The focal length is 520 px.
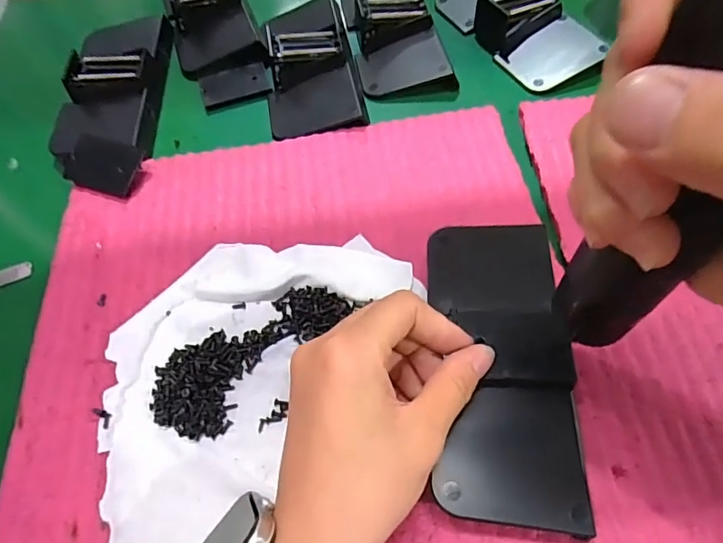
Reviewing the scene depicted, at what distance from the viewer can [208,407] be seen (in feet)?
0.899

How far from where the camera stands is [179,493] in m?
0.251

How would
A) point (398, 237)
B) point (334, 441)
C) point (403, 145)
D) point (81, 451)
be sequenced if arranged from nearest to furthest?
1. point (334, 441)
2. point (81, 451)
3. point (398, 237)
4. point (403, 145)

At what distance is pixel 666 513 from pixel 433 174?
0.236 m

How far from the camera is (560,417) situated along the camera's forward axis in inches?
9.54

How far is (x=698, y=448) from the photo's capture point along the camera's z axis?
24.4 cm

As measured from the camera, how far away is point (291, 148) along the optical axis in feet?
1.243

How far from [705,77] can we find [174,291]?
0.284 meters

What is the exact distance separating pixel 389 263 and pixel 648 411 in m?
0.162

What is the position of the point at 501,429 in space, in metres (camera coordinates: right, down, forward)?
(0.067, 0.075, 0.241)

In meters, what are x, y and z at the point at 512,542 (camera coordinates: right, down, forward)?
(0.069, 0.124, 0.230)

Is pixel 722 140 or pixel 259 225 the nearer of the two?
pixel 722 140

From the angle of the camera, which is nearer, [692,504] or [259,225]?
[692,504]

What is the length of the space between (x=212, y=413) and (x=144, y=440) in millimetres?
36

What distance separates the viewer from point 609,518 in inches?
9.12

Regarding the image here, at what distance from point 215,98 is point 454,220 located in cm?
22.7

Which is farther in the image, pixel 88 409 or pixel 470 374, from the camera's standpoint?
pixel 88 409

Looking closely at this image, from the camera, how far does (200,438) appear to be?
0.267 metres

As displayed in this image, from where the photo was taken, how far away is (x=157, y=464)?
10.18 inches

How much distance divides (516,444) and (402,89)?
0.943 feet

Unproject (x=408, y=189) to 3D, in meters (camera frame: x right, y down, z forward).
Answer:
(0.032, -0.056, 0.353)

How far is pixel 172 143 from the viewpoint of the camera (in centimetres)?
40.3

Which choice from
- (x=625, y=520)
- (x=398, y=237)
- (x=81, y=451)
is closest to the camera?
(x=625, y=520)
